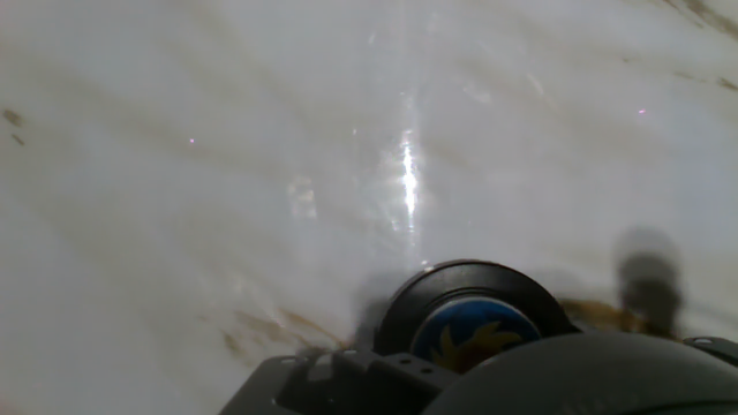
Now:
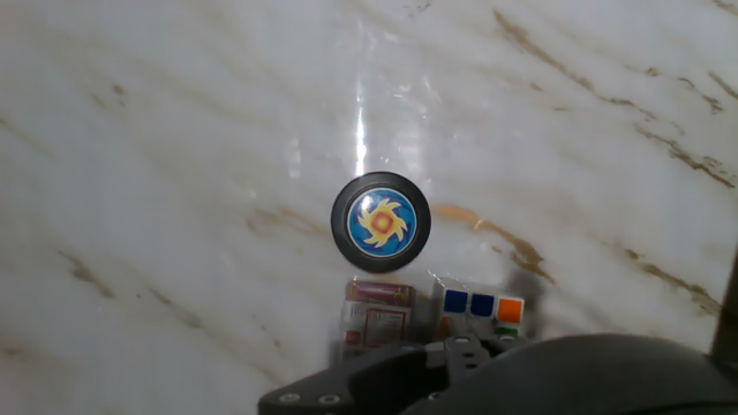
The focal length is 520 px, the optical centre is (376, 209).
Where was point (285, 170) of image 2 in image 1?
[290, 243]
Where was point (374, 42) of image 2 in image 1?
[435, 21]
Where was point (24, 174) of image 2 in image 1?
out of view
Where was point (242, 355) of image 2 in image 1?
out of view
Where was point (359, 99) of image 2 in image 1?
[413, 118]
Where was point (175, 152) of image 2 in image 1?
[104, 220]
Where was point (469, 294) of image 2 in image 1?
out of view
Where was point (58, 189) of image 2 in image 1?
out of view
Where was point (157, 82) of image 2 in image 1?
[74, 104]
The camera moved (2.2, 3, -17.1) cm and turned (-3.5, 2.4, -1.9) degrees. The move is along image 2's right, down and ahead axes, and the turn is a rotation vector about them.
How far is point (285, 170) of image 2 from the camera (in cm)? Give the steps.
Same point in image 1: (290, 243)
Lens distortion: small
Corrected for the turn = (290, 243) rotated by (3.5, -2.4, 1.9) degrees = (267, 208)
Parallax in y = 208 − 170 = 38 px
Pixels from centre = 208 − 209 = -1 px
Depth = (focal length × move down − pixels from centre × move ahead) / parallax = (520 × 3 − (-1) × (-17.1)) / 38 = (1560 − 17.1) / 38 = 1542.9 / 38 = 40.6 cm
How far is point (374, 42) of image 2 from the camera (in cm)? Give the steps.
Same point in image 1: (435, 21)
Lens distortion: small
Corrected for the turn = (435, 21) rotated by (3.5, -2.4, 1.9) degrees = (421, -13)
Parallax in y = -13 − 42 = -55 px
Pixels from centre = -13 − 209 = -222 px
Depth = (focal length × move down − pixels from centre × move ahead) / parallax = (520 × 3 − (-222) × (-17.1)) / (-55) = (1560 − 3796.2) / (-55) = -2236.2 / (-55) = 40.7 cm
